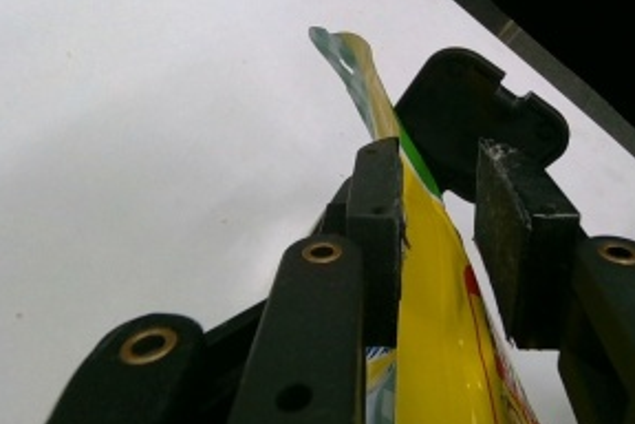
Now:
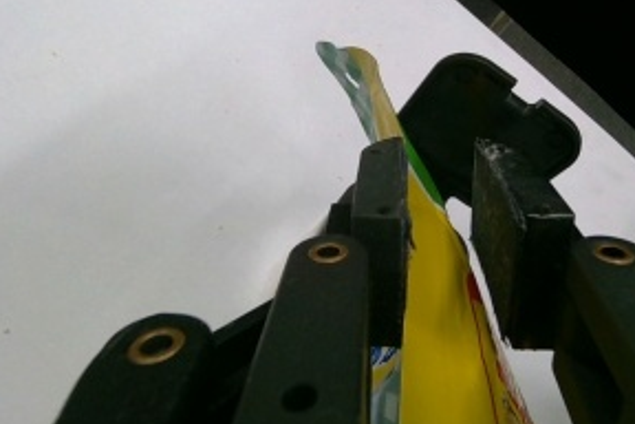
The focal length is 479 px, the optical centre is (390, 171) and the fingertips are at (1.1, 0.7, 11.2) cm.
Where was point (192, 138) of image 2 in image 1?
[199, 135]
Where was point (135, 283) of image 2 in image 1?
[142, 274]
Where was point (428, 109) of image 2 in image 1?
[423, 103]
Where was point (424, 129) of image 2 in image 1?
[420, 123]
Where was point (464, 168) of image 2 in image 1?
[461, 164]
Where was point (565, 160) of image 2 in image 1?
[555, 151]
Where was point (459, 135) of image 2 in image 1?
[455, 130]
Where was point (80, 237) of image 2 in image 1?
[90, 228]
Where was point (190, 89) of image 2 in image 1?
[197, 89]
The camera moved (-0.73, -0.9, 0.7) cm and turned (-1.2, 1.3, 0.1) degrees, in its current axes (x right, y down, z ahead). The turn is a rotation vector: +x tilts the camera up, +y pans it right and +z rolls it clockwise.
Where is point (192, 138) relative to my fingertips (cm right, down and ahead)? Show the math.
Same point in image 1: (199, 135)
Lens distortion: small
With the camera's turn undone = (199, 135) rotated by (1.2, -1.3, -0.1) degrees = (186, 125)
Parallax in y = 125 - 138 = -13 px
Pixels from centre = 125 - 171 = -46 px
Depth = (focal length × move down - pixels from centre × move ahead) / parallax = (479 × (-0.9) - (-46) × 0.7) / (-13) = (-431.1 - (-32.2)) / (-13) = -398.9 / (-13) = 30.7 cm
Right of the camera = (x - centre x) × depth / focal length = (192 - 390) × 30.7 / 479 = -12.7 cm
Down from the camera = (y - centre y) × depth / focal length = (138 - 171) × 30.7 / 479 = -2.1 cm
Offset = (right, down, depth) - fingertips = (-12.7, -2.1, 30.7) - (1.1, 0.7, 11.2) = (-13.8, -2.8, 19.5) cm
Between the fingers? no
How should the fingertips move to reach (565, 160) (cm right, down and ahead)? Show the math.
Same point in image 1: (555, 151)
Lens distortion: small
With the camera's turn undone = (555, 151) rotated by (1.2, -1.3, -0.1) degrees = (543, 141)
Parallax in x = 543 - 565 = -22 px
Pixels from centre = 543 - 390 = 153 px
Depth = (focal length × move right - pixels from centre × move ahead) / parallax = (479 × (-0.73) - 153 × 0.7) / (-22) = (-349.67 - 107.1) / (-22) = -456.77 / (-22) = 20.8 cm
Right of the camera = (x - centre x) × depth / focal length = (565 - 390) × 20.8 / 479 = 7.6 cm
Down from the camera = (y - centre y) × depth / focal length = (160 - 171) × 20.8 / 479 = -0.5 cm
Offset = (right, down, depth) - fingertips = (7.6, -0.5, 20.8) - (1.1, 0.7, 11.2) = (6.5, -1.2, 9.6) cm
Between the fingers? no
